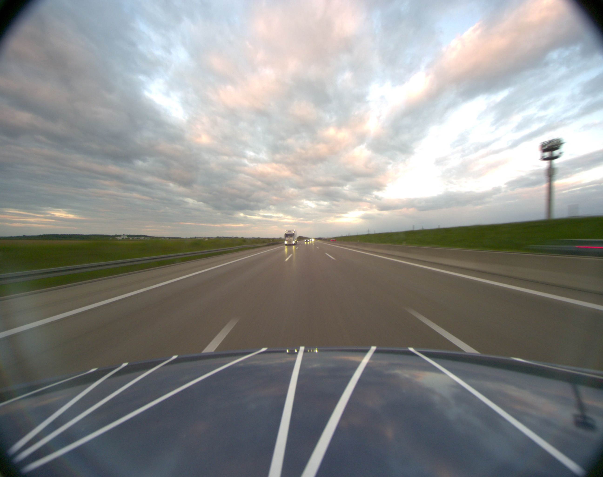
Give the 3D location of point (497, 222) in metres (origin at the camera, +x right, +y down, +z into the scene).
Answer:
(34.48, -3.20, 37.59)

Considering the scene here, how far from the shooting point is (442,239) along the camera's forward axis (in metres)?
45.5

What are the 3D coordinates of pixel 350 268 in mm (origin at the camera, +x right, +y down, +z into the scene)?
(2553, 1480, 11396)

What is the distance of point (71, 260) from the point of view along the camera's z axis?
420 inches

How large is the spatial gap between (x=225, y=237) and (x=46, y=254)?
22138 millimetres

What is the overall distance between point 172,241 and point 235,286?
1641 cm

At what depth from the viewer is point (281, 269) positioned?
11463 mm

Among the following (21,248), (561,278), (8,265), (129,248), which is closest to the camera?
(561,278)

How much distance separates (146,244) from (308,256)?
13267 millimetres

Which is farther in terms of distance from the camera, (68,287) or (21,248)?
(21,248)

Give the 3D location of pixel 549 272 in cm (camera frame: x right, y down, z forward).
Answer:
(710, 92, 609)

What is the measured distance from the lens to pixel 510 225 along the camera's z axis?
34.2 metres

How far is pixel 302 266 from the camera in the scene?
12690 millimetres

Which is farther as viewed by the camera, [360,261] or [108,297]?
[360,261]

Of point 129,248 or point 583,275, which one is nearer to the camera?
point 583,275

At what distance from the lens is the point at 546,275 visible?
613cm

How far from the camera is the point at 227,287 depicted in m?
7.56

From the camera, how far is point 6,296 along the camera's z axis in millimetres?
6439

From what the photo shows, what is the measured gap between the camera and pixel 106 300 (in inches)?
246

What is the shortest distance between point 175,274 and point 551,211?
361 ft

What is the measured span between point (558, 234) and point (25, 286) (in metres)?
44.2

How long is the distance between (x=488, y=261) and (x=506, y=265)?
74 centimetres

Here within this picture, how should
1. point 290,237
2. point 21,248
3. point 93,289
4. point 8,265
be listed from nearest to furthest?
1. point 93,289
2. point 8,265
3. point 21,248
4. point 290,237
